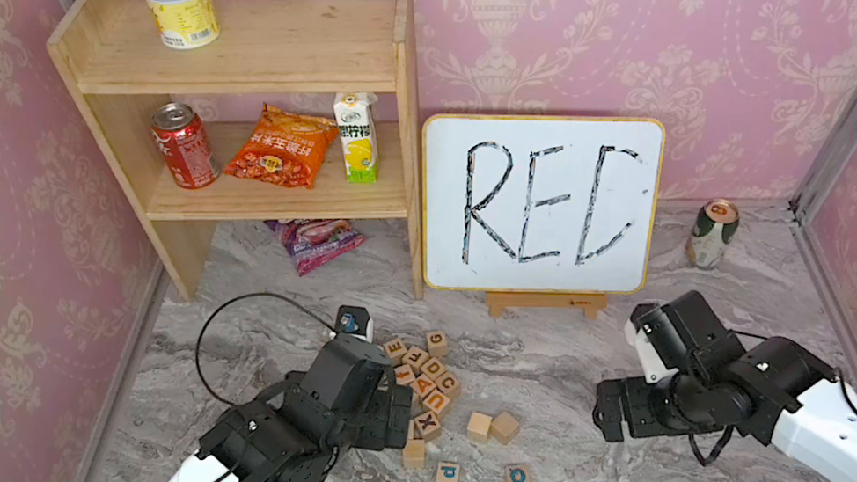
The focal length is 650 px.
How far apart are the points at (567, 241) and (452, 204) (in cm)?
18.6
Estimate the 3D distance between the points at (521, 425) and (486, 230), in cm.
29.5
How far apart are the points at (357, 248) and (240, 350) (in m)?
0.265
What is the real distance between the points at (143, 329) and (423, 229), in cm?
52.9
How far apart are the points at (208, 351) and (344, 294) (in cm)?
23.2
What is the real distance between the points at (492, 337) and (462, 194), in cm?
23.6
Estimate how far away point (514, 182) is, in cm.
96.4
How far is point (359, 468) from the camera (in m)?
0.915
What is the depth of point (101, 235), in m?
1.021
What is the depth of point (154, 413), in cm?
97.1
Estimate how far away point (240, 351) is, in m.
1.031
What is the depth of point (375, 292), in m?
1.108
